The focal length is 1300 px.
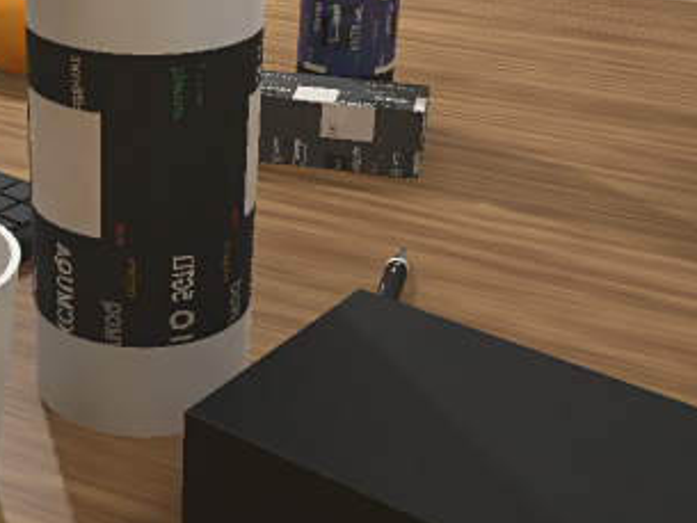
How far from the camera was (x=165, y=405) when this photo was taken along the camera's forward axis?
497 mm

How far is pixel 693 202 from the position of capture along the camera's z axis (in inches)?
29.42

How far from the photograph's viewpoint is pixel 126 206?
456mm

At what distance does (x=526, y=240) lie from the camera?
686mm

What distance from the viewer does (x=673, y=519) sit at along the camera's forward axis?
37.6cm

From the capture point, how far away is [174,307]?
47.8cm

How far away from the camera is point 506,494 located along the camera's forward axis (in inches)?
14.89
